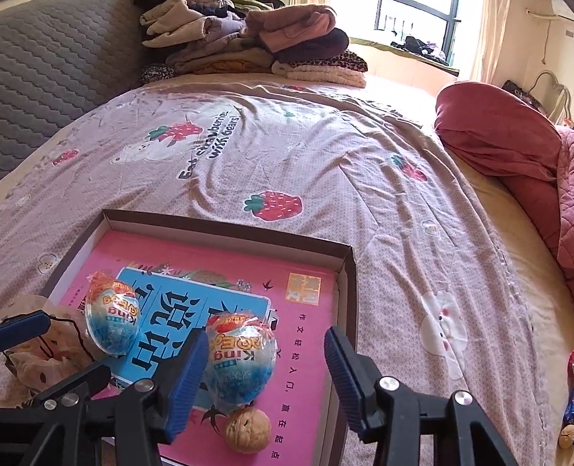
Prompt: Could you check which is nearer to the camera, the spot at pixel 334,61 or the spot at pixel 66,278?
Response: The spot at pixel 66,278.

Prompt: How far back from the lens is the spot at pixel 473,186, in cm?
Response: 46.4 centimeters.

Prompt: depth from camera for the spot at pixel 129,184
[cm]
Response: 35.1 centimeters.

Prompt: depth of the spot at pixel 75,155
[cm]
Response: 41.8 centimeters.

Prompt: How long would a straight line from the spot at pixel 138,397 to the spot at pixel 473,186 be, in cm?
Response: 62.7 centimeters.

